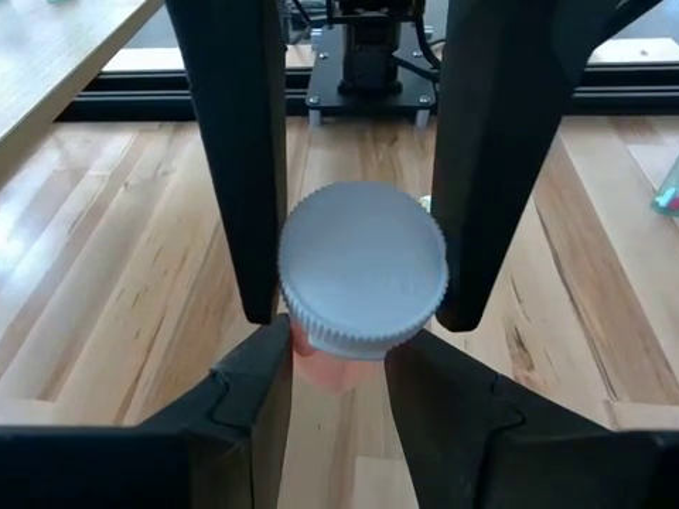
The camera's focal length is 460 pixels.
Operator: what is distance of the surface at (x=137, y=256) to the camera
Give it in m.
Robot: 0.334 meters.
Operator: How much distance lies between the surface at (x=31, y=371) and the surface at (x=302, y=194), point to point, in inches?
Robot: 9.1 inches.
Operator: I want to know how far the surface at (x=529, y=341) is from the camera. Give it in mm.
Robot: 280 millimeters.
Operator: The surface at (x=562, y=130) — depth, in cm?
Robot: 43.7 centimeters.
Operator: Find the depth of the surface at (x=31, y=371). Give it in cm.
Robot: 26.5 centimeters.
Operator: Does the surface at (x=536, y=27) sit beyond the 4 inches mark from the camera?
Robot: Nope.
